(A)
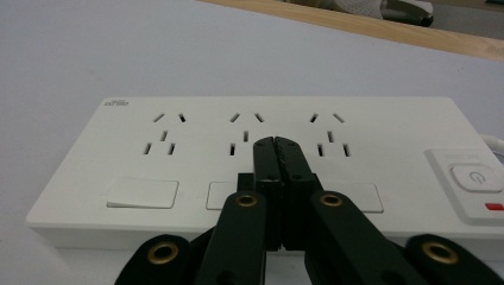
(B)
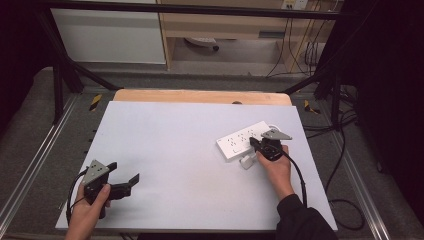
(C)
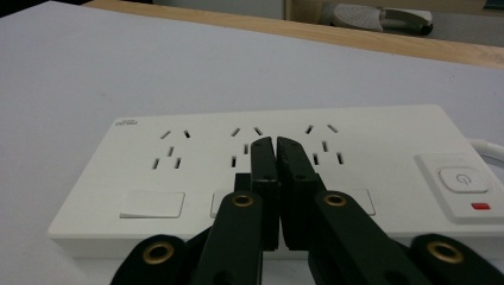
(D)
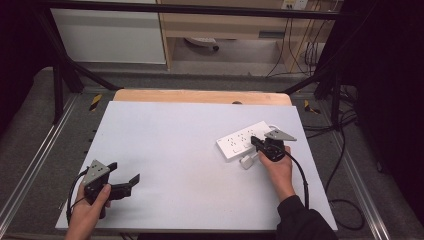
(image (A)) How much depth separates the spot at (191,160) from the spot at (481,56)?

~13.0cm.

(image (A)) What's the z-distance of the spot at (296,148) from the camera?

~9.3cm.

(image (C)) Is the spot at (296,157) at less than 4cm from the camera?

No.

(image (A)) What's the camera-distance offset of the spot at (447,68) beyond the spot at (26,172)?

~5.9cm.

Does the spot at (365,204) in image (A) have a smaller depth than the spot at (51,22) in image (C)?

Yes.

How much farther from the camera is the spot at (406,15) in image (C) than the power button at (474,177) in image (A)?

146.8cm.

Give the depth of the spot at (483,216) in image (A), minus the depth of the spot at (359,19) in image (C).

-142.4cm.

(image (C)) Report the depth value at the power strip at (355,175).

~12.8cm.

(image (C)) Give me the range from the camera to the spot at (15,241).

~14.3cm.

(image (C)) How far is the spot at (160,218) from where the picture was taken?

~11.9cm.

